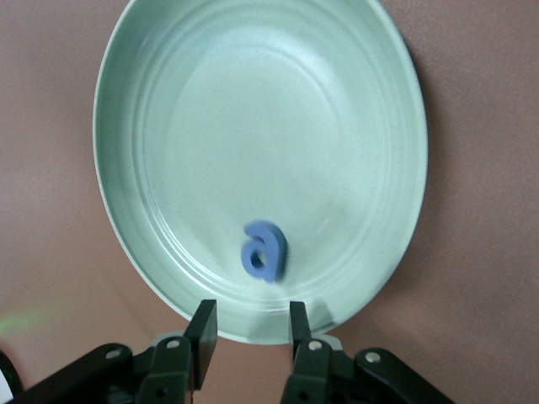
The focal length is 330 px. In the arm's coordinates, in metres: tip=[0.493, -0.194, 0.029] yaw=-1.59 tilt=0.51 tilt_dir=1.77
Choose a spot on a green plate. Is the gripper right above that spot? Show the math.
Green plate: pixel (244, 111)
Going straight down, the gripper lands at: (274, 307)
Offset right in the image ≈ -0.020 m
Offset up in the image ≈ 0.109 m
Image right, in the arm's axes = (cos(yaw), sin(yaw)) = (cos(-1.59), sin(-1.59)) = (-0.019, -1.000)
Image up, in the arm's axes = (-sin(yaw), cos(yaw)) = (1.000, -0.019)
Move = offset right × image right + offset up × image up = -0.020 × (-0.019, -1.000) + 0.109 × (1.000, -0.019) = (0.109, 0.018) m
Goal = tip + move = (0.493, -0.194) + (0.109, 0.018) = (0.602, -0.176) m
Distance to move = √(0.109² + 0.018²) = 0.110 m
Lined up (within 0.02 m)? 0.110 ≥ 0.02, so no
